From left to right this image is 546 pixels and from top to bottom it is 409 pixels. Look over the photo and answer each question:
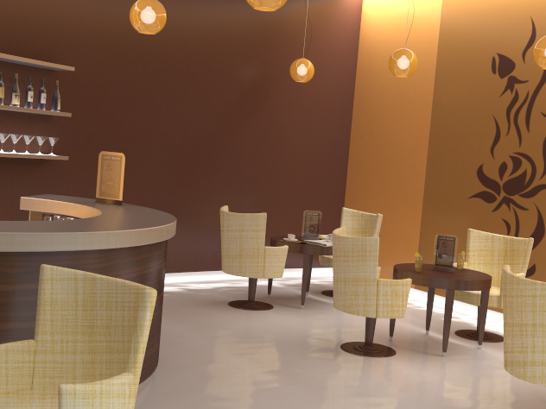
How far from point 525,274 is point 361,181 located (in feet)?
11.1

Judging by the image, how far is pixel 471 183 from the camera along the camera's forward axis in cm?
866

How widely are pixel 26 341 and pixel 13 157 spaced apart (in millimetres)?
4138

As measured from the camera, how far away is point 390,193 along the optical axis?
980 centimetres

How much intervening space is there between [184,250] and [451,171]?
10.8 ft

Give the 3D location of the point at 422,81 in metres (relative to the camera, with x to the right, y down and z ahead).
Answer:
(1.83, -1.51, 9.38)

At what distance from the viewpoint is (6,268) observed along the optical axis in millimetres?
3986

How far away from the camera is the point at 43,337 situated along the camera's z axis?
3.52m

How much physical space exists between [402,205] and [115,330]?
21.6 ft

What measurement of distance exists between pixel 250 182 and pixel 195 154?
908mm

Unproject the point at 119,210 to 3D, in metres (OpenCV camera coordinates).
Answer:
(-1.13, 0.04, 5.67)

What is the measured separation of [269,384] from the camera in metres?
5.37

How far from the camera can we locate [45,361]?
3.52 m

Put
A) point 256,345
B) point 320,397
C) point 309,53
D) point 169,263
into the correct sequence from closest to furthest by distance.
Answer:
point 320,397 → point 256,345 → point 169,263 → point 309,53

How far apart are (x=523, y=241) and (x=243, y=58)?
13.2 feet

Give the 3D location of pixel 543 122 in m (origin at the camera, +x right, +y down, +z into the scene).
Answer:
(2.80, -0.85, 7.86)

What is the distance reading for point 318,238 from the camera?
335 inches

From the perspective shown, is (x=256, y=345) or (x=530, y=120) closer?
(x=256, y=345)

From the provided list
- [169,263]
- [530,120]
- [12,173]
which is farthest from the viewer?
[169,263]

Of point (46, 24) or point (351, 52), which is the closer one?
point (46, 24)

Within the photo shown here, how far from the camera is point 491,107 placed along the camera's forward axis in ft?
27.7

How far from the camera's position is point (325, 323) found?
7491mm

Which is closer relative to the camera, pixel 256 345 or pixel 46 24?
pixel 256 345
